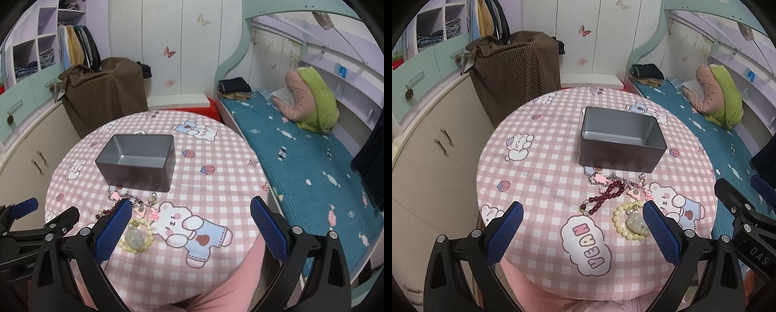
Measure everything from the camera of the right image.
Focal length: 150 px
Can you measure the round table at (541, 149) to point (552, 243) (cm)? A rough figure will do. 18 cm
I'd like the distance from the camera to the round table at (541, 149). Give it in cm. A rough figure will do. 29 cm
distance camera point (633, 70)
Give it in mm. 1245 mm
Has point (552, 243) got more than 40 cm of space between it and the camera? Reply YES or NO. NO
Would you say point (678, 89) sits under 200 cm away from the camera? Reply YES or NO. YES
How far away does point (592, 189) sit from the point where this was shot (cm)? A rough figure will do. 24 cm
